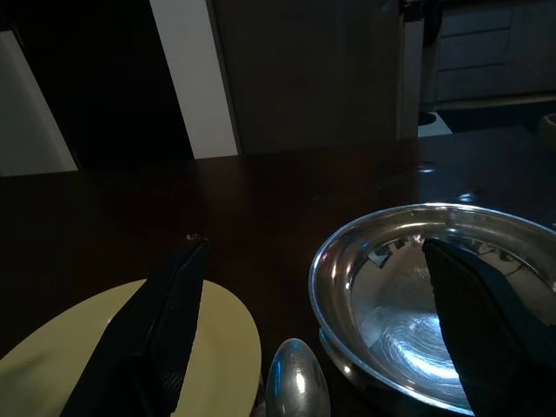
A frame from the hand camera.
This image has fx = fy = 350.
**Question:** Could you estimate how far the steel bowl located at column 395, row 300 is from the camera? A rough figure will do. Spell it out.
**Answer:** Twenty-four centimetres

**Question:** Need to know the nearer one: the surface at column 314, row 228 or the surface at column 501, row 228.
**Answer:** The surface at column 501, row 228

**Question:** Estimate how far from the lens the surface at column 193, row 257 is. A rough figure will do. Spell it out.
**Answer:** Nine centimetres

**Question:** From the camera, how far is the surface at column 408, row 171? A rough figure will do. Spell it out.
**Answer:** Forty-seven centimetres

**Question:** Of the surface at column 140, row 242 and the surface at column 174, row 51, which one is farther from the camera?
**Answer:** The surface at column 174, row 51

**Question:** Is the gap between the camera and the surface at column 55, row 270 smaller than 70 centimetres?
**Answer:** Yes

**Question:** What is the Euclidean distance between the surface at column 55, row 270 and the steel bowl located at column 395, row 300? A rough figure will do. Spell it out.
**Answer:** Thirty-seven centimetres

